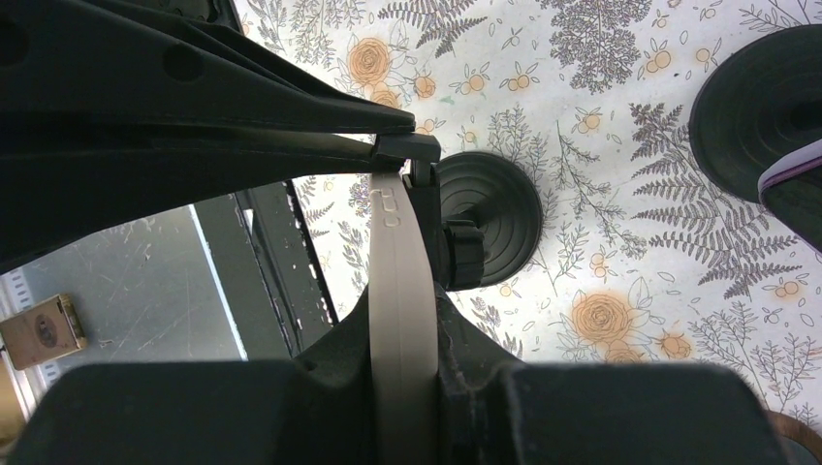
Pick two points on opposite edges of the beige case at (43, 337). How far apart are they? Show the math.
Physical size ≈ 7.3 cm
Edges: (31, 308), (52, 359)
Apparent size = √((52 - 31)² + (359 - 308)²) = 55 px
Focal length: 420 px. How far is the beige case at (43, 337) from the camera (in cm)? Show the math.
Distance = focal length · physical size / apparent size = 420 · 7.3 / 55 = 55.7 cm
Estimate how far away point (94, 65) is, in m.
0.079
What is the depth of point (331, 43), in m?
0.373
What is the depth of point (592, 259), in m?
0.327
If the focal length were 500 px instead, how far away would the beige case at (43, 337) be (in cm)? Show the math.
Distance = focal length · physical size / apparent size = 500 · 7.3 / 55 = 66.4 cm
